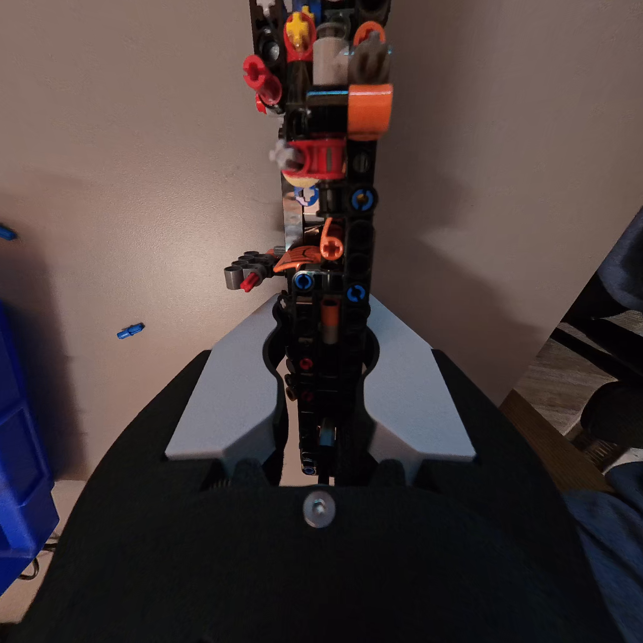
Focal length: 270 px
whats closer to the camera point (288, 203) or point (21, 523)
Point (288, 203).

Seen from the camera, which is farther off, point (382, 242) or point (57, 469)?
Point (57, 469).

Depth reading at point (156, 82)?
129 mm.

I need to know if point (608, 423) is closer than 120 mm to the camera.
No.

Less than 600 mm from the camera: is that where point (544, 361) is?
No.

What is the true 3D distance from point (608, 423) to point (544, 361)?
1319 mm.

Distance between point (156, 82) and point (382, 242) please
142 mm.

